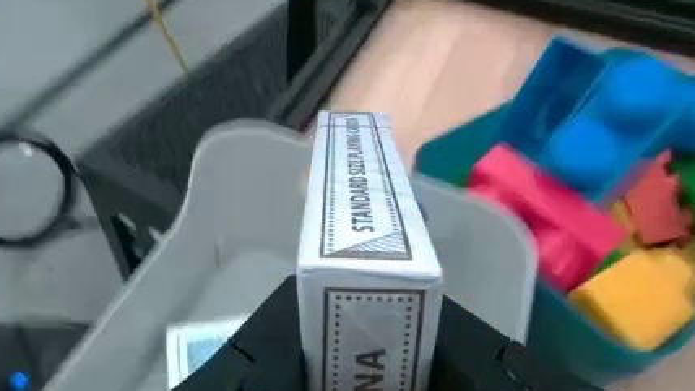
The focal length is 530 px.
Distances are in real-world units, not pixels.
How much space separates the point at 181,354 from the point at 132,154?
0.556 m

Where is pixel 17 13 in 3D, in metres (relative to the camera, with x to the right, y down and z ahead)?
(-1.280, -0.707, 1.918)

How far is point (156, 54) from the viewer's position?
182.0cm

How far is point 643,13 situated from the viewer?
0.452 m

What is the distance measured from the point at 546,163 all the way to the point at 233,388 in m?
0.194

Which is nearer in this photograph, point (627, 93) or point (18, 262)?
point (627, 93)

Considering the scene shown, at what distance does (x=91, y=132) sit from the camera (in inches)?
59.89

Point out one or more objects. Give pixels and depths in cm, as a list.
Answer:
- card box (361, 255): 7.0 cm

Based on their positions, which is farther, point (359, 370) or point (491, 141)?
point (491, 141)

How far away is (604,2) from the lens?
45.9cm

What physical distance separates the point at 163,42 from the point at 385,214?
6.545 feet

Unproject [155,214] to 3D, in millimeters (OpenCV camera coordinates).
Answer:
(-257, 26, 679)

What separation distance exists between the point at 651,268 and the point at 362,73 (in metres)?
0.237

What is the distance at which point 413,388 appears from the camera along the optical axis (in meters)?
0.075

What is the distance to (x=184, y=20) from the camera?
198.6 cm

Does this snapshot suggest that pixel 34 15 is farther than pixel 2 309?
Yes

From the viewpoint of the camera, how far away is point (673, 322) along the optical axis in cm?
19.9

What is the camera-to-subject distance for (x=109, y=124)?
1.554 metres
